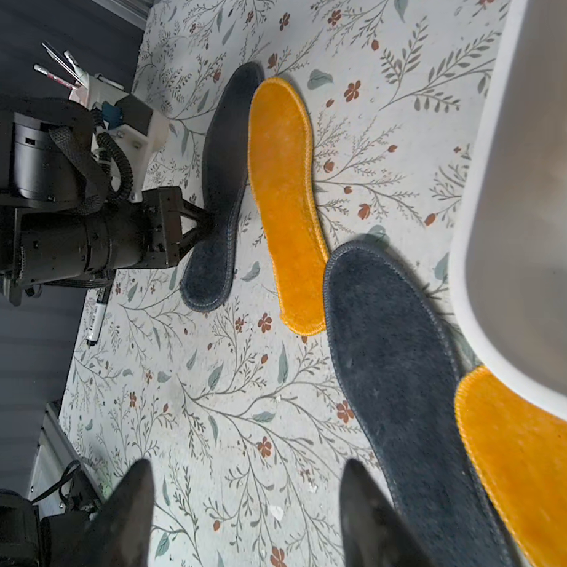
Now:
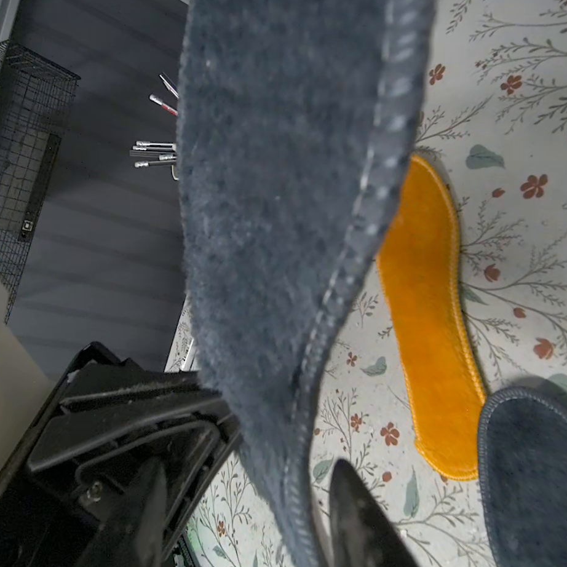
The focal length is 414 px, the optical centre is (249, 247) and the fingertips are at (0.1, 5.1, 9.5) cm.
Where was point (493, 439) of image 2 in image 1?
[333, 289]
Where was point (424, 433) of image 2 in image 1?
[287, 306]
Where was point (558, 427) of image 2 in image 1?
[372, 262]
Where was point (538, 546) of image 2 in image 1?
[364, 356]
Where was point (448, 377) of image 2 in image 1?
[303, 254]
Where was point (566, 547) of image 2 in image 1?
[381, 348]
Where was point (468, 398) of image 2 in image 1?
[318, 266]
